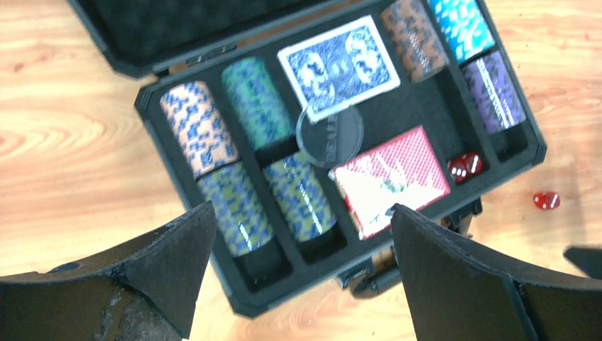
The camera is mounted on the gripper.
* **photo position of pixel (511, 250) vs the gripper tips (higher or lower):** Lower
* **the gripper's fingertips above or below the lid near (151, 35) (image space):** Below
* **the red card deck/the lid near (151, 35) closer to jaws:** The red card deck
